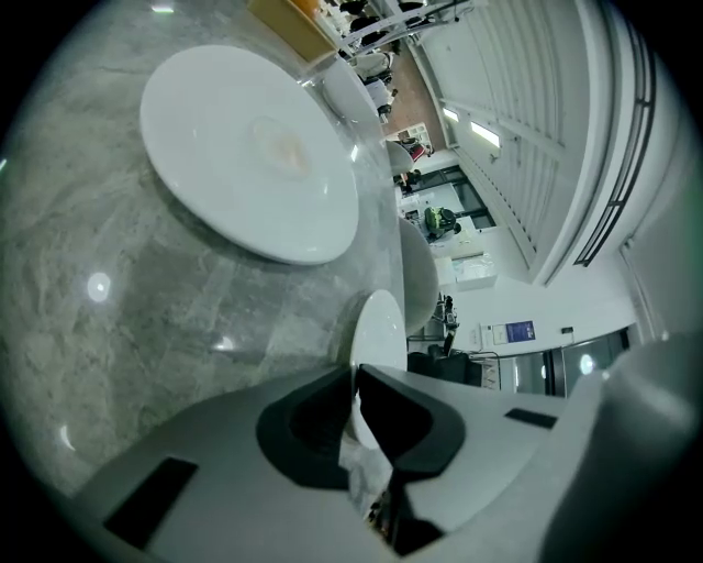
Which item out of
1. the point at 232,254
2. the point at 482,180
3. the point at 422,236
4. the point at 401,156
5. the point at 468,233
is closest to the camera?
the point at 232,254

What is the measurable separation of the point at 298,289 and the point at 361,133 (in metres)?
0.333

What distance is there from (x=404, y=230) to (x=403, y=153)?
377 millimetres

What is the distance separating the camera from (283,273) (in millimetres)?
80

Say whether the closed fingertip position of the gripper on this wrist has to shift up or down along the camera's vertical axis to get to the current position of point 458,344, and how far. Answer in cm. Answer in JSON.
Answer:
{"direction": "down", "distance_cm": 87.0}

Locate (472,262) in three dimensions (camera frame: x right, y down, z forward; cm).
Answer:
(193.0, -32.6, 227.6)

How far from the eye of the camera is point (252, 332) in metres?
0.061

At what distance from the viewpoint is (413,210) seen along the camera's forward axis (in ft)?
12.407

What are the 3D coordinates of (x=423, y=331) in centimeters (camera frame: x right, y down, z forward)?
(113.5, 76.9, 242.9)

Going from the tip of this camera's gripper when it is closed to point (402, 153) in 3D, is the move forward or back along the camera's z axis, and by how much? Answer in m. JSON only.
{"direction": "forward", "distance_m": 0.388}

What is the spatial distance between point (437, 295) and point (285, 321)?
349mm

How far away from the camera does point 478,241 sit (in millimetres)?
2309

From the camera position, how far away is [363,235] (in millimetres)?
171

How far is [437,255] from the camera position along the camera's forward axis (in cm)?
257.7

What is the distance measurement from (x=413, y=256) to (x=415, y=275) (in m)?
0.045

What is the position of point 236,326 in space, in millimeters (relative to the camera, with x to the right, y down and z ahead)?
(-45, 17, 56)

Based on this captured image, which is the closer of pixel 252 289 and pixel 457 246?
pixel 252 289

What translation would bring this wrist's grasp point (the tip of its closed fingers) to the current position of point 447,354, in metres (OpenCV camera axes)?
(1.293, 0.919, 1.842)

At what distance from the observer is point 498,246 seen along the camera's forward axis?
243.9 centimetres

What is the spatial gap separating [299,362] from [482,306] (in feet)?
9.856

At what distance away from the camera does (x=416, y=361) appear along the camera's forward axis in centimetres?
161.4

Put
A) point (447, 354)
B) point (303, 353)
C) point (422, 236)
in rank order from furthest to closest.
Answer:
point (447, 354), point (422, 236), point (303, 353)

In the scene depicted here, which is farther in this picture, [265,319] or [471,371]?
[471,371]

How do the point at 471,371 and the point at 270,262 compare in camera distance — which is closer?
the point at 270,262

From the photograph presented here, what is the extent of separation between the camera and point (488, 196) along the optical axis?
2961mm

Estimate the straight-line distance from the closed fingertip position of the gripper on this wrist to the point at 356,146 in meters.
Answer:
0.277
